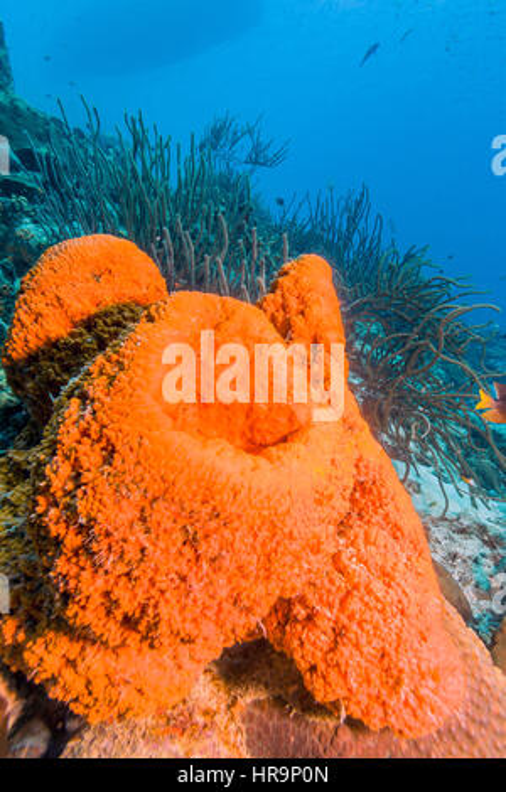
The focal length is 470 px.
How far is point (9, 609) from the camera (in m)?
0.509
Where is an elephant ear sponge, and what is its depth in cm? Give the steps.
Pixel: (366, 570)
Opposite edges: (302, 256), (400, 735)
Span in pixels = sqrt((400 - 302)**2 + (735 - 256)**2) = 489 px
Physical span ~ 55.0 cm
Depth = focal length * physical span / span in pixels = 470 * 55.0 / 489 = 52.9 cm
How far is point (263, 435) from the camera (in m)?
0.530
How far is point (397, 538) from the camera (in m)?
0.573
